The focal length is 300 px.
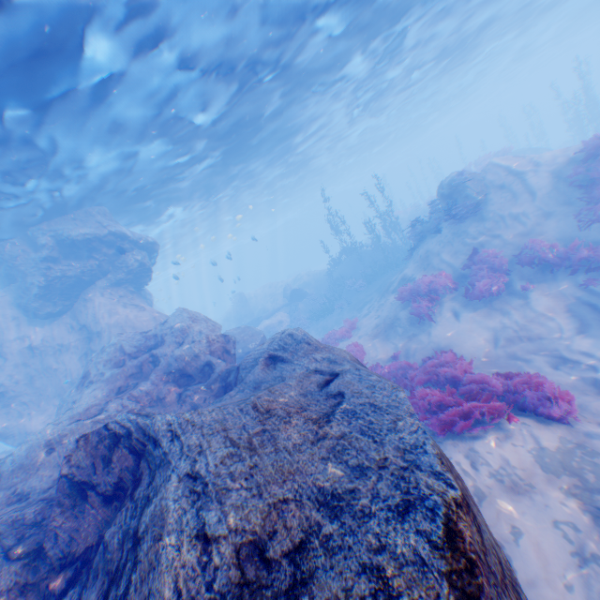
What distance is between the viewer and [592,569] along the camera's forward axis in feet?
12.5

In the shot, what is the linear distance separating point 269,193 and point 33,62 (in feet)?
99.9

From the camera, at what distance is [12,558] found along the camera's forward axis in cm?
441

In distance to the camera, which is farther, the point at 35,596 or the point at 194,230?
the point at 194,230

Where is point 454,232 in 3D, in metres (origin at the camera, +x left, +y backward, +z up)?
(-7.86, -15.29, 3.42)

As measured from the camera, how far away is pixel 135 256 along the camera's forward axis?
17422 mm

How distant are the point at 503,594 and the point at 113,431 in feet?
17.6

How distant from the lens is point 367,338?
14.4m

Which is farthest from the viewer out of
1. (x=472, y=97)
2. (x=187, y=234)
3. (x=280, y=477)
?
(x=472, y=97)

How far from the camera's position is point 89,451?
5.08m

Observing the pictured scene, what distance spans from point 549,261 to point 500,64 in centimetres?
3884

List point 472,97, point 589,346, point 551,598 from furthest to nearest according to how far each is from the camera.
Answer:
point 472,97, point 589,346, point 551,598

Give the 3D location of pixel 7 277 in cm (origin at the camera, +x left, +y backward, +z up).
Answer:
(1625, -1664, 127)

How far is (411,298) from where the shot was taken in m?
14.1

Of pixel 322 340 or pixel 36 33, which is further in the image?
pixel 322 340

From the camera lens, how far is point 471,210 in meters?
15.0

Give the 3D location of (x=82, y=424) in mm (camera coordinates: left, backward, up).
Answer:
(5506, -7578, -3138)

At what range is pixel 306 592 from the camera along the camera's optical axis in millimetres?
2227

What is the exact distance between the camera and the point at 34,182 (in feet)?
40.7

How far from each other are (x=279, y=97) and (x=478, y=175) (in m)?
11.4

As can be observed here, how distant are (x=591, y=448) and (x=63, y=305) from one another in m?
20.8

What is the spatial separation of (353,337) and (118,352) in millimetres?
10537

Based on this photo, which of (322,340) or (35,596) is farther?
(322,340)
